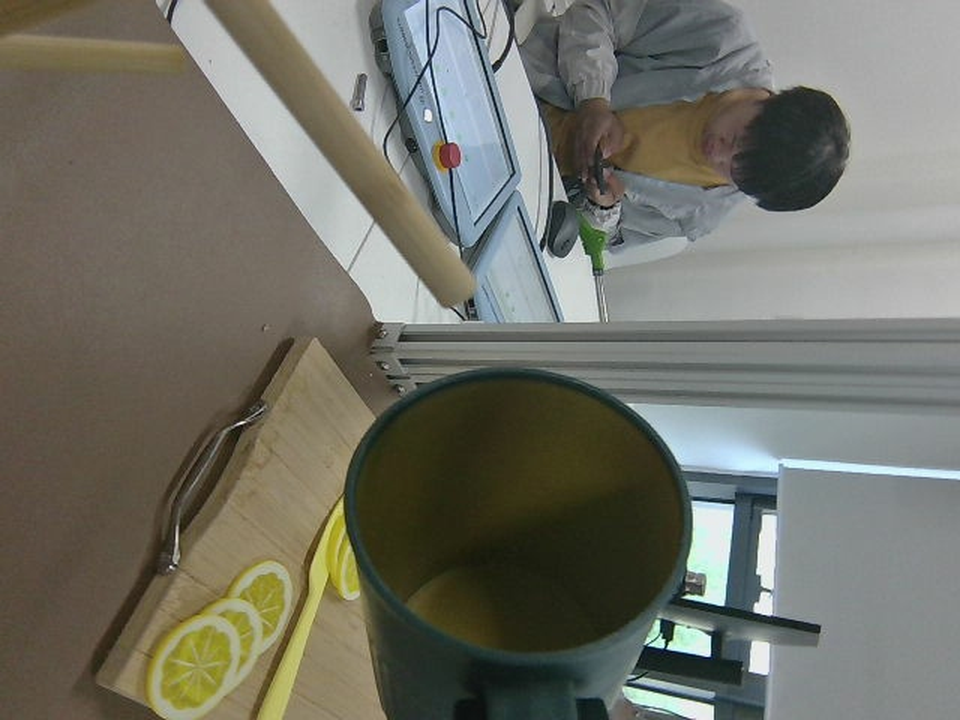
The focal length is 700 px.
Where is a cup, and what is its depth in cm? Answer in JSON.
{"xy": [518, 506], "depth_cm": 20.7}
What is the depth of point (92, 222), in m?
0.355
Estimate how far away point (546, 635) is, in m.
0.207
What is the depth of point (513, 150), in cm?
100.5
